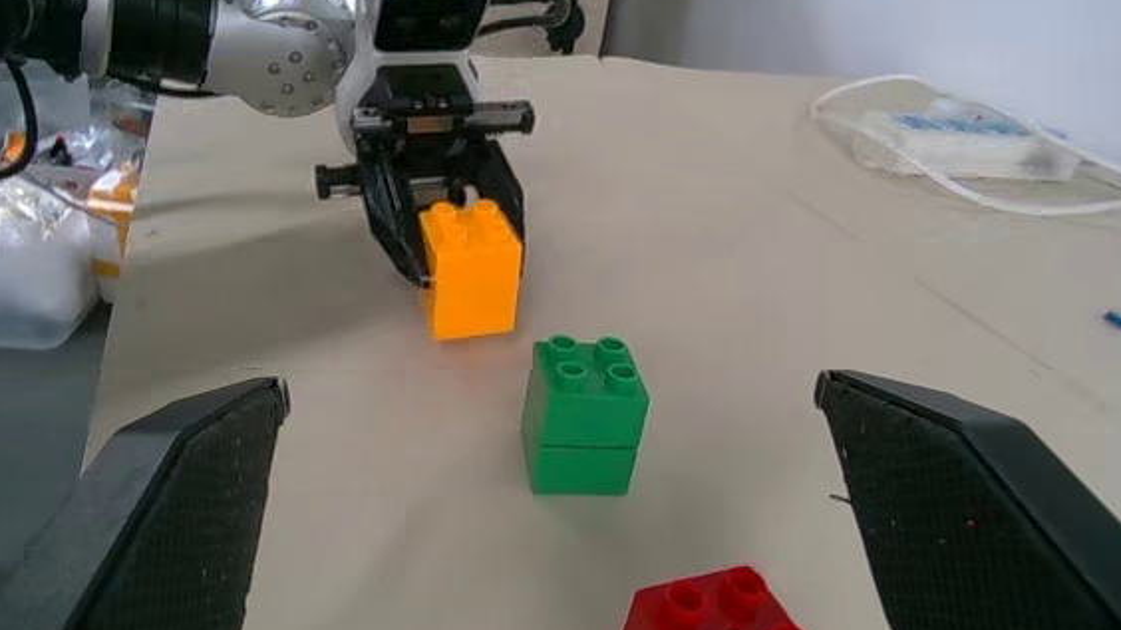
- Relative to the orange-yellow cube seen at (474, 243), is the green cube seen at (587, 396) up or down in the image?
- down
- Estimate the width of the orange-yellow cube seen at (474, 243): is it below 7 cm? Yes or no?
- yes
